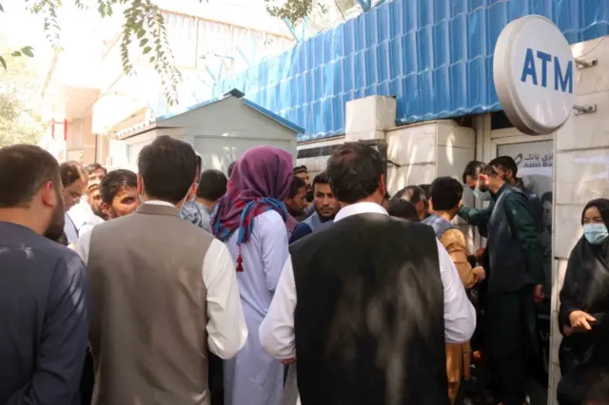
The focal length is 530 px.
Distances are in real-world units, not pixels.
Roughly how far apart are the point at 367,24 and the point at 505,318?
3969 mm

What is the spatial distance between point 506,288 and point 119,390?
3.33 meters

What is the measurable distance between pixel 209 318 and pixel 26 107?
32653mm

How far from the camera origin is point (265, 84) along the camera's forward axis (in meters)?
8.88

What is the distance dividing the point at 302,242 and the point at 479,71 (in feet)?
12.7

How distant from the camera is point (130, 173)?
3.46 m

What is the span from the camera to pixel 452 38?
5418mm

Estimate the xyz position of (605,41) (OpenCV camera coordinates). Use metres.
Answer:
(2.15, -1.15, 3.77)

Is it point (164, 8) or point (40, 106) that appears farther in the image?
point (40, 106)

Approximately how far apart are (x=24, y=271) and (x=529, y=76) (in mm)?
2970

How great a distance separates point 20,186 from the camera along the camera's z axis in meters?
1.69

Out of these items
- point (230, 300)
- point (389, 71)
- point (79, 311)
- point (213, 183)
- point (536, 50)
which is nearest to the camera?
point (79, 311)

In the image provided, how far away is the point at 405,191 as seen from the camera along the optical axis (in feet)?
13.5

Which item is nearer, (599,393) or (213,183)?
(599,393)

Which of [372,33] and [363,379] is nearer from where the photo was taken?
[363,379]

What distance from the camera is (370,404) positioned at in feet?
6.21

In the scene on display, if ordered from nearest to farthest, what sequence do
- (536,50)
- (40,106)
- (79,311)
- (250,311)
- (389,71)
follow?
(79,311)
(250,311)
(536,50)
(389,71)
(40,106)

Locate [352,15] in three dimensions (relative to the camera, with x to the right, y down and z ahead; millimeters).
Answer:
(631, -2456, 6922)

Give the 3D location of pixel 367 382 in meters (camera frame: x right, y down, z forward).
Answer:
(0.23, 0.65, 1.89)

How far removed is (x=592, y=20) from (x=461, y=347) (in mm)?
2822

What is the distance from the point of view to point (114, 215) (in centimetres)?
343

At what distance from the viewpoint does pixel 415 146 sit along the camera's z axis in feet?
19.0

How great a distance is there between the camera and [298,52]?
789 centimetres
